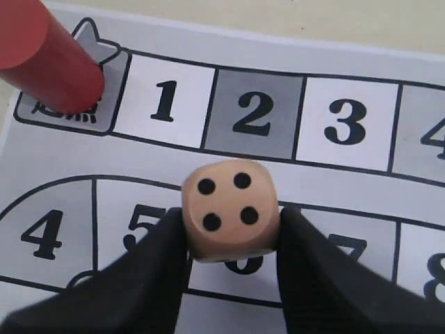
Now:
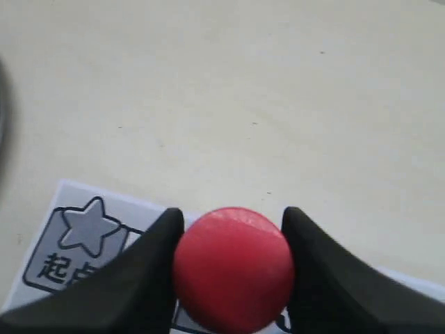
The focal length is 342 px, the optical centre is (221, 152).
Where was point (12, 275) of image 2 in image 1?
[3, 115]
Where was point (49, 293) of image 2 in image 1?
[50, 131]
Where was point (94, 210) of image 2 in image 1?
[86, 34]
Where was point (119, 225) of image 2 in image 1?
[119, 48]
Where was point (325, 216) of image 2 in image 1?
[374, 10]
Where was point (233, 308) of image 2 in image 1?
out of view
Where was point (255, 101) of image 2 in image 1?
out of view
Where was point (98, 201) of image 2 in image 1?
[88, 23]
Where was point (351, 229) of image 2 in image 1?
[408, 21]
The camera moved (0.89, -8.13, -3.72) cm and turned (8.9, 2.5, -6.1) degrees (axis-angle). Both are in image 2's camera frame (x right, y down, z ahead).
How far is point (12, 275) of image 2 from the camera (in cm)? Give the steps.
In image 1: (3, 115)
Lens distortion: small
Corrected for the turn = (3, 115) rotated by (-8.9, -2.5, 6.1) degrees = (-14, 144)
Disparity in y = 144 − 275 = -131 px
Pixels from centre = 144 − 152 = -8 px
Depth = (focal length × move down − pixels from centre × move ahead) / disparity = (342 × (-8.13) − (-8) × (-3.72)) / (-131) = (-2780.46 − 29.76) / (-131) = -2810.22 / (-131) = 21.5 cm
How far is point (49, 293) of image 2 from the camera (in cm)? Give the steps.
In image 1: (50, 131)
Lens distortion: small
Corrected for the turn = (50, 131) rotated by (-8.9, -2.5, 6.1) degrees = (32, 165)
Disparity in y = 165 − 293 = -128 px
Pixels from centre = 165 − 152 = 13 px
Depth = (focal length × move down − pixels from centre × move ahead) / disparity = (342 × (-8.13) − 13 × (-3.72)) / (-128) = (-2780.46 − (-48.36)) / (-128) = -2732.1 / (-128) = 21.3 cm
